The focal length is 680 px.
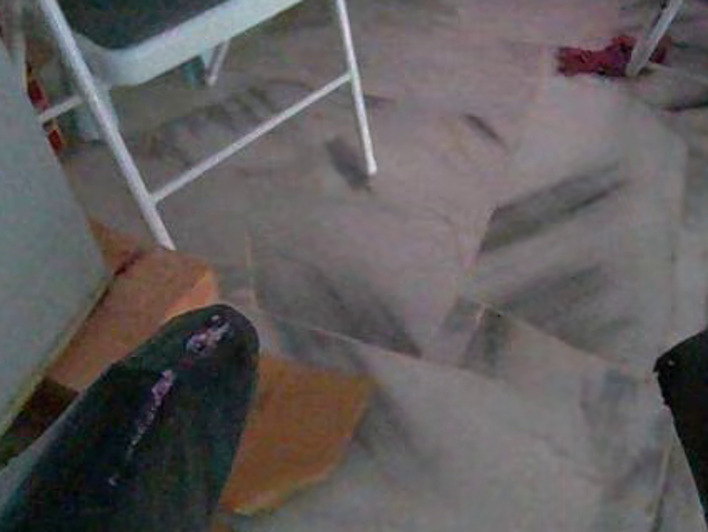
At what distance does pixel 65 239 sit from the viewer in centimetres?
66.0

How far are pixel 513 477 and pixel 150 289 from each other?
1.631ft

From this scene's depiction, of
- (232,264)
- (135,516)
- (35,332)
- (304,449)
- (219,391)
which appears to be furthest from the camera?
(232,264)

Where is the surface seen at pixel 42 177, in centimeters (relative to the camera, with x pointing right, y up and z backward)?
(-27.0, 7.6, -61.0)

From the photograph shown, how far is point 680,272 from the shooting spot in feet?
3.451

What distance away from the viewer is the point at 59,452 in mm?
66

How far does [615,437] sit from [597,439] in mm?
26

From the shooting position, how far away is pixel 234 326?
0.099 m

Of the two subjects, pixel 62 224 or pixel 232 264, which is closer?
pixel 62 224

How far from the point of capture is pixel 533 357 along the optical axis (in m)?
0.944

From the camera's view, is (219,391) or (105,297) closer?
(219,391)

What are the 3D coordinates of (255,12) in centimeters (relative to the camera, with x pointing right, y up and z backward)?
(-11.8, 30.6, -84.2)

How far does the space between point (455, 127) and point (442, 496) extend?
721mm

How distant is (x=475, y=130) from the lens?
127.5 cm

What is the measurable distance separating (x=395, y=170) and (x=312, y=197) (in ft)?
0.526

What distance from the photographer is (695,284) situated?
3.400 ft

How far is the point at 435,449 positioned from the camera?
33.73 inches

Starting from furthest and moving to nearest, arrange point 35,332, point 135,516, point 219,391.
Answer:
point 35,332 → point 219,391 → point 135,516

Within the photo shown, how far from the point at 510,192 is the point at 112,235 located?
26.13 inches

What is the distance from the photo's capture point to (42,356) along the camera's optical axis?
0.665 meters

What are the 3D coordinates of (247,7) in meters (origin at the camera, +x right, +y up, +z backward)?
(-0.126, 0.308, -0.830)

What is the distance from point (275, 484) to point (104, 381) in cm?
77.1
